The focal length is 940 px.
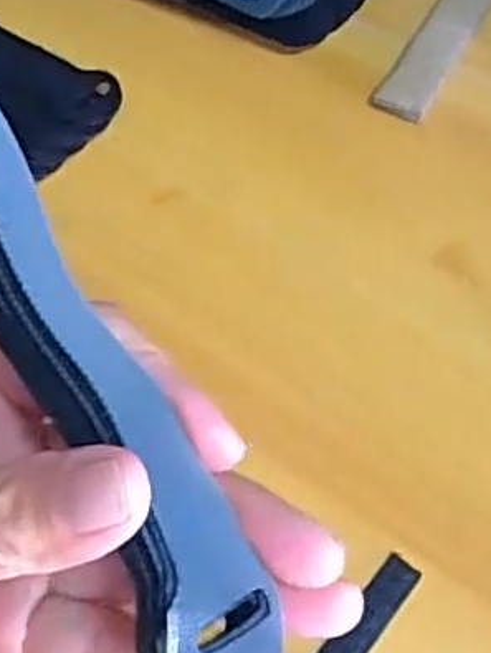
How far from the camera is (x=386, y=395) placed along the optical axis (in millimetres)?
293

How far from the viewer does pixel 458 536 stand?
264 mm

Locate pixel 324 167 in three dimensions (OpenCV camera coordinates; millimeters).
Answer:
(30, -59, 345)

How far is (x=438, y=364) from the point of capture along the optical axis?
0.296 metres

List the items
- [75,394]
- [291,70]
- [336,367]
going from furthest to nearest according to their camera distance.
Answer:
1. [291,70]
2. [336,367]
3. [75,394]

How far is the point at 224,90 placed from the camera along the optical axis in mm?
375

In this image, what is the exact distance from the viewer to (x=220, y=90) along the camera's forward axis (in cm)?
37.5

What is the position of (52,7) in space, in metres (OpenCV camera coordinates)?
(-0.088, -0.146, 0.434)

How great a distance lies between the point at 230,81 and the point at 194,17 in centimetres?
4.1

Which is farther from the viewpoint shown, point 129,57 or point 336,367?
point 129,57

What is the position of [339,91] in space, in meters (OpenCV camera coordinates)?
(0.037, -0.092, 0.366)

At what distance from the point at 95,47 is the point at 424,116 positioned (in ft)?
0.503

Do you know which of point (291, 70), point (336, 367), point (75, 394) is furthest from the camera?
point (291, 70)

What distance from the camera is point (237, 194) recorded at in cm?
34.2

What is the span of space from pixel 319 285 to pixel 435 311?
0.040 meters

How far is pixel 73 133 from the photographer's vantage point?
365 mm

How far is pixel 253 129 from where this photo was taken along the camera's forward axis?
1.177 ft

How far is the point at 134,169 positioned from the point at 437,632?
197 millimetres

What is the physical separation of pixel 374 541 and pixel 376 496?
0.014 m

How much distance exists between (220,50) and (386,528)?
0.217m

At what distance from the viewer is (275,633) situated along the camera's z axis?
0.604 feet

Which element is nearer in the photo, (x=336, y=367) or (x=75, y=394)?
(x=75, y=394)
